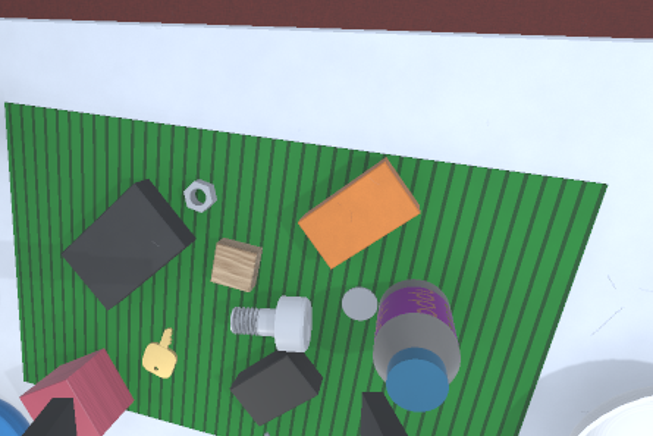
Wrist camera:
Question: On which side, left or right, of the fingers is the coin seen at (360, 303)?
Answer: right

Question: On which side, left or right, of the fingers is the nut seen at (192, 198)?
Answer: left

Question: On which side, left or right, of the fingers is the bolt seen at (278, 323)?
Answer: right

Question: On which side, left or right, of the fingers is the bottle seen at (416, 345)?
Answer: right

